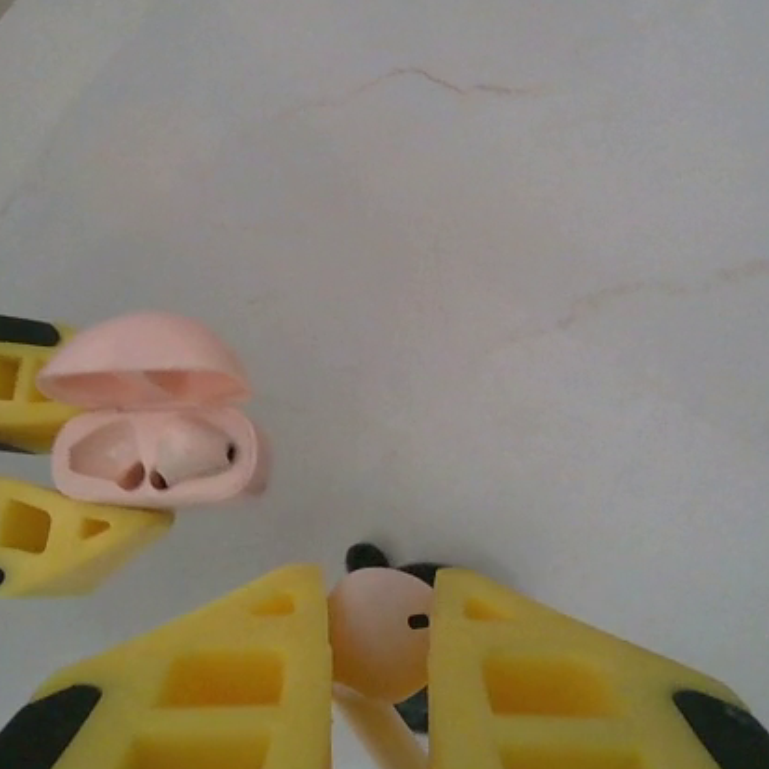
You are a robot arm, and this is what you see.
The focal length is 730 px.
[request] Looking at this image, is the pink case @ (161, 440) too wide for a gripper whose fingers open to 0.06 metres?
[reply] No.
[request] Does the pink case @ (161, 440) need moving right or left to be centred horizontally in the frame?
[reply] Right.
